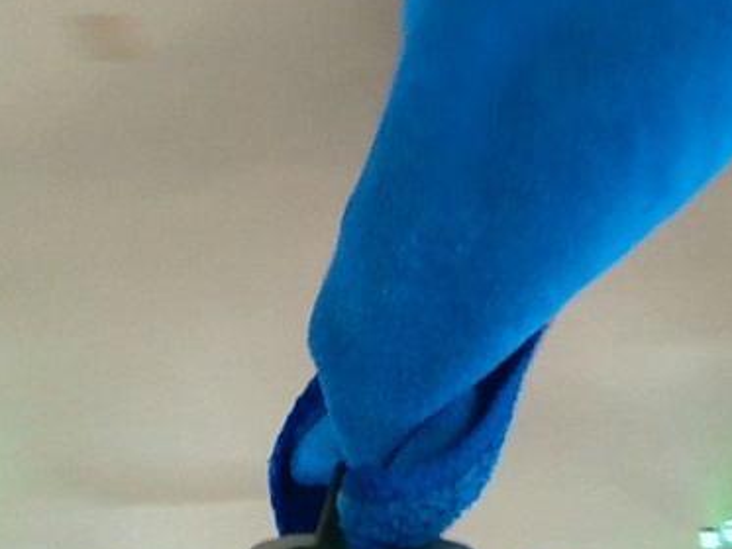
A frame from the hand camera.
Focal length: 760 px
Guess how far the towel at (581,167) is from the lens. 19.6 cm
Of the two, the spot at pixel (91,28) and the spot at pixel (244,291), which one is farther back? The spot at pixel (244,291)
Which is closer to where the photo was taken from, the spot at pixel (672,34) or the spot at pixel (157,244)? The spot at pixel (672,34)
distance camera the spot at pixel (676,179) 22.4 cm
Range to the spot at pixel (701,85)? 23.3 cm
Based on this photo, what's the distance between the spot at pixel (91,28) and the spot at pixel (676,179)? 27.5 cm
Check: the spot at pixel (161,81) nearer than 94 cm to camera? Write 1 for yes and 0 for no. 1
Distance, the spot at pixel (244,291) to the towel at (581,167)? 30.8 cm
